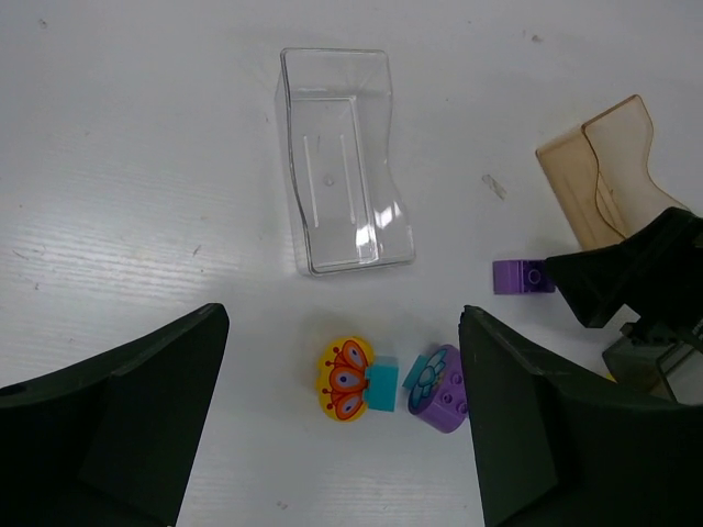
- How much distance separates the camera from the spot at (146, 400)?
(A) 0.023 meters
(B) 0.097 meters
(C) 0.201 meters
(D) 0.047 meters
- (B) 0.097 meters
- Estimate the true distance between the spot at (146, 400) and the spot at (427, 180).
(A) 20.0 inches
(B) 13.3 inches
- (B) 13.3 inches
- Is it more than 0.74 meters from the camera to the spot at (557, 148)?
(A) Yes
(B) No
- (B) No
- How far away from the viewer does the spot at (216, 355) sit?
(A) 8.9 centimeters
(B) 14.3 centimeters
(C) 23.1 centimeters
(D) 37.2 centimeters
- (B) 14.3 centimeters
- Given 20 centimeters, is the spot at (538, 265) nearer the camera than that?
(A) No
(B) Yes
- (A) No
